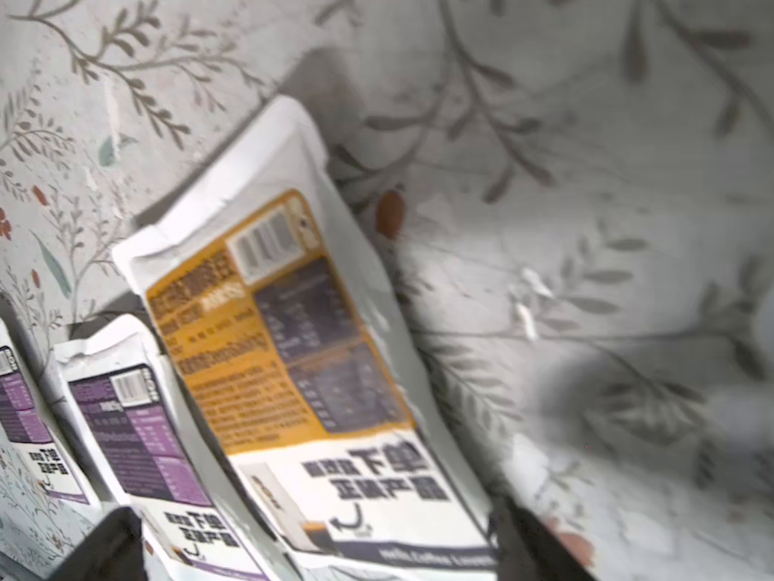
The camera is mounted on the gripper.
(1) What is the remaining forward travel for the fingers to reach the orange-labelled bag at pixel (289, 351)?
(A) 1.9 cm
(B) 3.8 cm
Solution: (B) 3.8 cm
